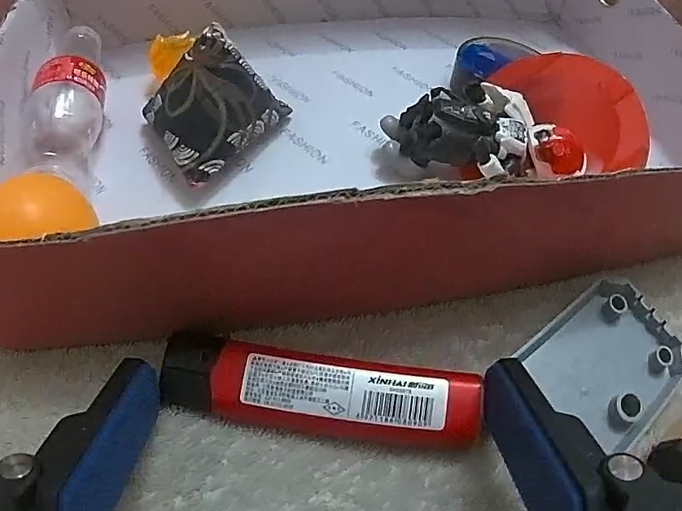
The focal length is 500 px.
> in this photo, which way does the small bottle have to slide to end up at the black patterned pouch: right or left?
right
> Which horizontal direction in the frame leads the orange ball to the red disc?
right
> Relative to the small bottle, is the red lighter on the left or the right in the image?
right
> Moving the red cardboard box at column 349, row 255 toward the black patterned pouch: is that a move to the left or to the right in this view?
left
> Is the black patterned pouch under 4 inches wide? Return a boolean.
true
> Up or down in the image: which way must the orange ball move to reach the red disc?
up
